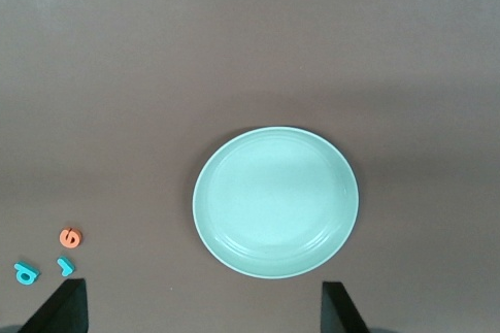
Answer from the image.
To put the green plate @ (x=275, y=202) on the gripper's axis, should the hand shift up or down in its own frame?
It's down in the gripper's frame.

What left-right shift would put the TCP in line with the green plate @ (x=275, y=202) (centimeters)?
It comes to 6.5 cm to the right.

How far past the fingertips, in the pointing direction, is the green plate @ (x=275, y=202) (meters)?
0.331 m.

